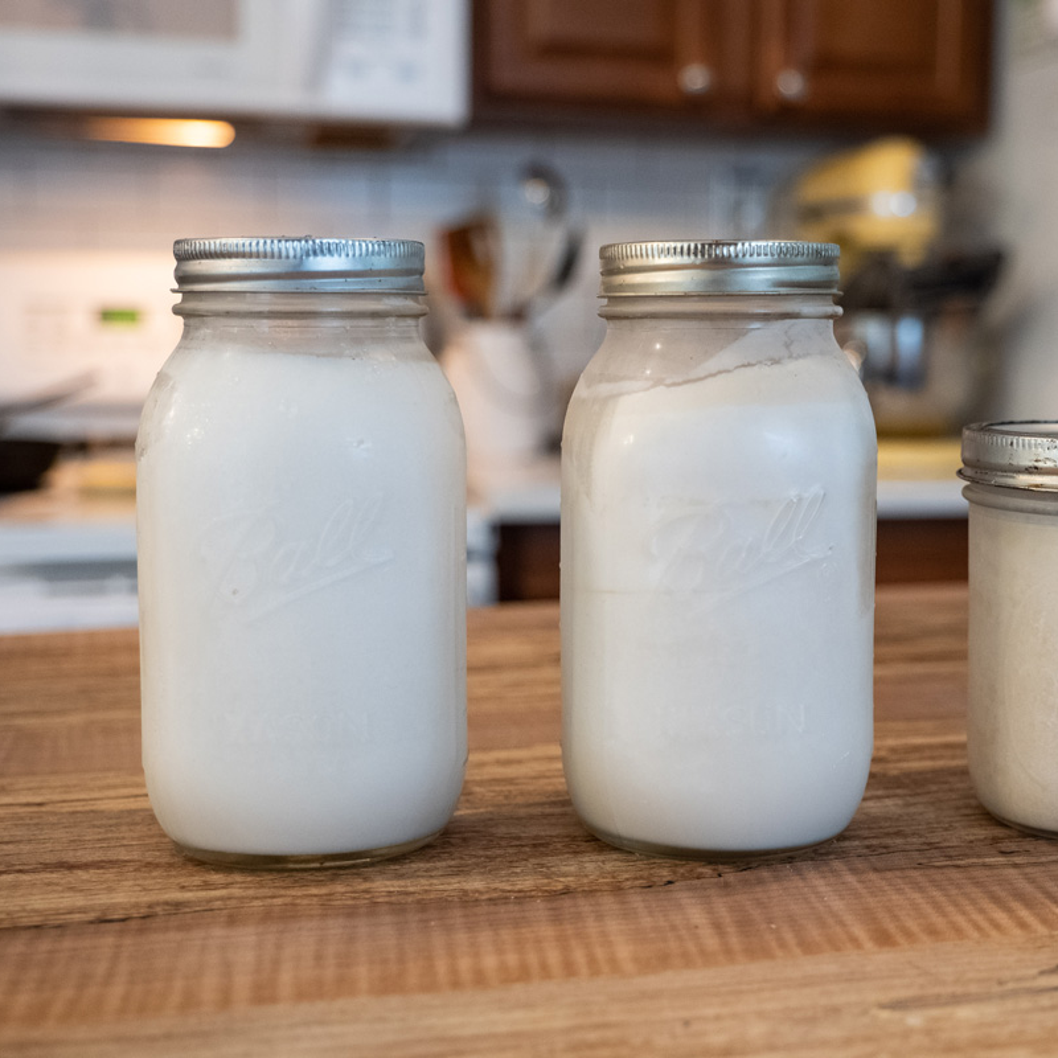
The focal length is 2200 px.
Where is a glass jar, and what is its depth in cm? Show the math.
Position in the image: (303, 557)
Endpoints: (298, 238), (303, 866)
Size in pixels = √((303 - 298)² + (866 - 238)²) = 628 px
Real size ≈ 17.7 cm
Distance from the camera = focal length · real size / size in pixels = 2200 · 17.7 / 628 = 62.0 cm
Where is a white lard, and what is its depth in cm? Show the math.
Position in the image: (718, 591)
Endpoints: (713, 853), (728, 344)
Size in pixels = √((728 - 713)² + (853 - 344)²) = 509 px
Real size ≈ 14.6 cm
Distance from the camera = focal length · real size / size in pixels = 2200 · 14.6 / 509 = 63.1 cm
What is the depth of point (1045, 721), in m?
0.66
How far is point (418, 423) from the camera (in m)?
0.62
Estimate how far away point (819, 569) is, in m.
0.63
